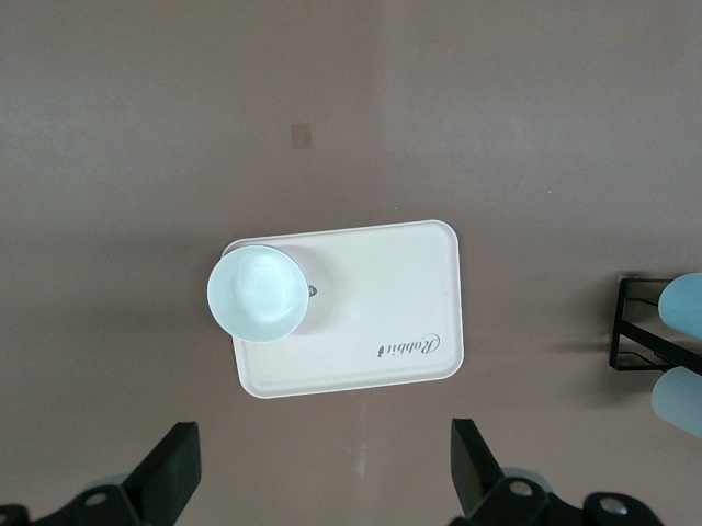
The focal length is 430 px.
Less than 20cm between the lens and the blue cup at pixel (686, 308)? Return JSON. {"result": false}
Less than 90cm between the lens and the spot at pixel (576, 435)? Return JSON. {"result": true}
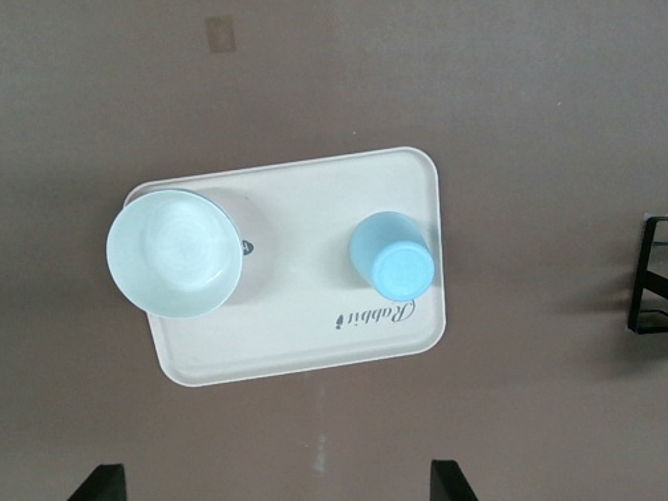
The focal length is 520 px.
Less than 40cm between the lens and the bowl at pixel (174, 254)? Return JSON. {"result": false}
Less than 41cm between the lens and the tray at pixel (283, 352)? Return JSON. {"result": false}
